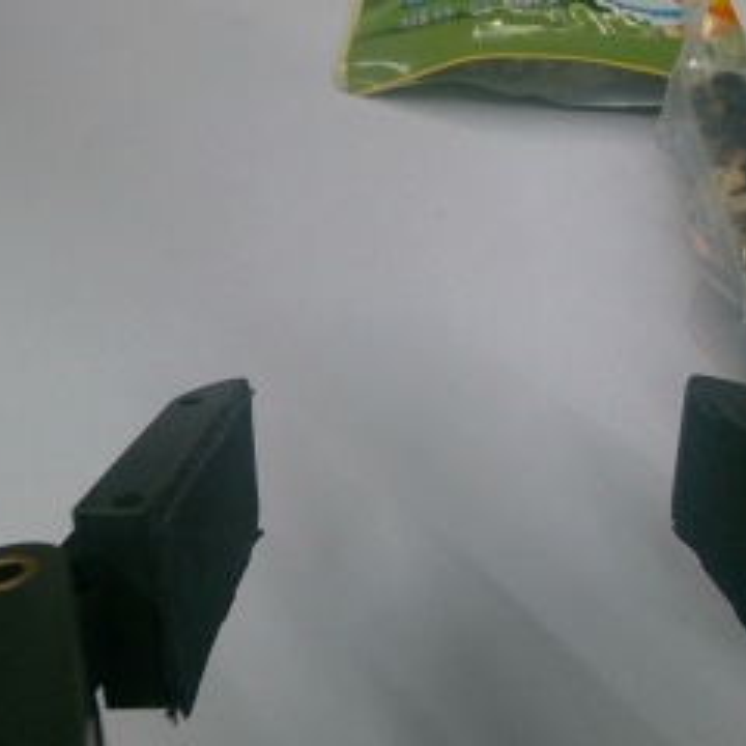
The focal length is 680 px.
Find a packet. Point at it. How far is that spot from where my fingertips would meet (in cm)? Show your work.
Where the fingertips would meet: pixel (462, 412), depth ~ 11.2 cm
Packet: pixel (576, 54), depth ~ 21.1 cm
Forward = object depth - fingertip depth = 21.1 - 11.2 = 9.9 cm
Right of the fingertips ~ 4.4 cm
Down from the fingertips ~ -10.6 cm
Straight-line distance = sqrt(forward**2 + right**2 + down**2) = sqrt(9.9**2 + 4.4**2 + (-10.6)**2) = 15.2 cm
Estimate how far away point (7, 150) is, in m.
0.22
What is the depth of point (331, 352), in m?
0.17
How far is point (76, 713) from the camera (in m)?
0.05
